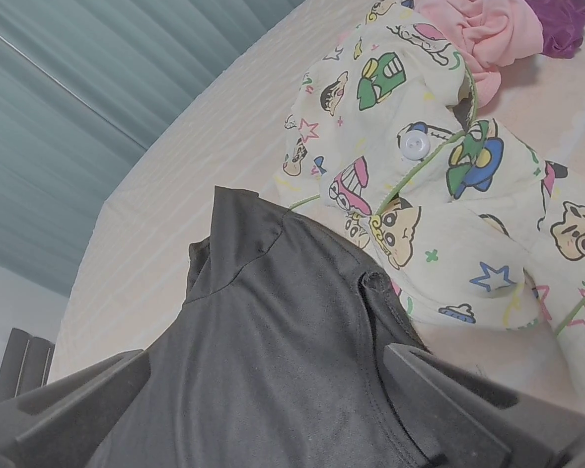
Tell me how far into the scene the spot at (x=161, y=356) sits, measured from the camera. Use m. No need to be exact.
0.28
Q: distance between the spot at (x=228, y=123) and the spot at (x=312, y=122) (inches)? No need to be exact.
15
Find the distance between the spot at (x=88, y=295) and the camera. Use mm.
603
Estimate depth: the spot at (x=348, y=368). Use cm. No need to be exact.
17
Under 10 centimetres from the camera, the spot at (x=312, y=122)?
No
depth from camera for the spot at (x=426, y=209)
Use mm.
130
